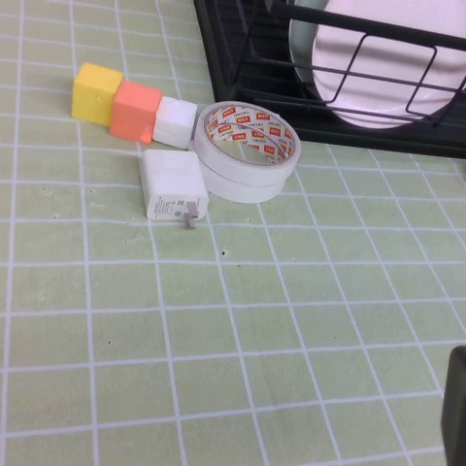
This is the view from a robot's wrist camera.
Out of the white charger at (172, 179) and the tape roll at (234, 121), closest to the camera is the white charger.
